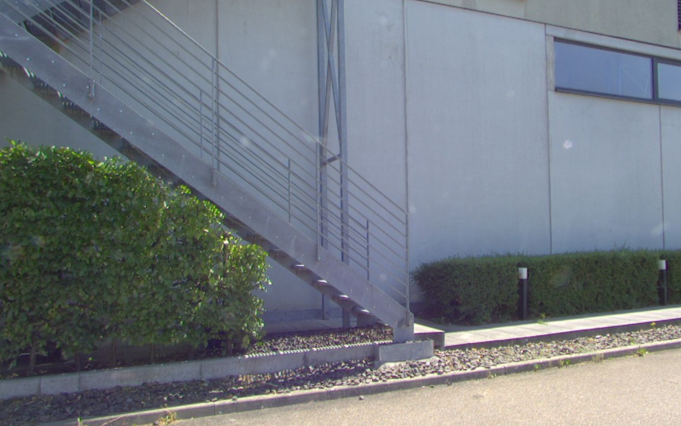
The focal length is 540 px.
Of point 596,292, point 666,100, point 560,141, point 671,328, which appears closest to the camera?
point 671,328

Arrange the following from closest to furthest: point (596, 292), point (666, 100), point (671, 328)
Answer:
1. point (671, 328)
2. point (596, 292)
3. point (666, 100)

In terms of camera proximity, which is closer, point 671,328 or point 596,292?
point 671,328

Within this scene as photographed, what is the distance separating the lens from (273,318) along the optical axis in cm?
745

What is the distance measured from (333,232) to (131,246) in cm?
256

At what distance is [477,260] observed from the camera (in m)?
7.46

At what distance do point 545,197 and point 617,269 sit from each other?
68.4 inches

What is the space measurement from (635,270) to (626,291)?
36cm

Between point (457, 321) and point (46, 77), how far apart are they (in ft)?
18.2

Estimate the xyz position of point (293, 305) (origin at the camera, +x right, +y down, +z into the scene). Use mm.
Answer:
(-656, 1257, 7650)

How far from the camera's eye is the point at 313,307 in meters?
7.77

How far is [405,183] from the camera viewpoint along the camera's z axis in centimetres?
840

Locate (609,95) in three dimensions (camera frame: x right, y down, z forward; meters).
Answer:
(5.13, -2.16, 10.13)

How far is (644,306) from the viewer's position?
8556mm

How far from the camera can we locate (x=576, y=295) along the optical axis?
7.98m

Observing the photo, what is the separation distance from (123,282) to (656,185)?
9.93 meters

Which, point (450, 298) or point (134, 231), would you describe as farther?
point (450, 298)

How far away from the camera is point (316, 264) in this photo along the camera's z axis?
5.48m

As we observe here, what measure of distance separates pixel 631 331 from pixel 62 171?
6.87m

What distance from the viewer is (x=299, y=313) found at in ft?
25.0

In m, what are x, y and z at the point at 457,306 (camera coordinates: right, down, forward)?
(1.67, 1.27, 7.59)

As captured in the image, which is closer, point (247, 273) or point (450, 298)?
point (247, 273)

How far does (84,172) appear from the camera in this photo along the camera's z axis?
15.5 ft
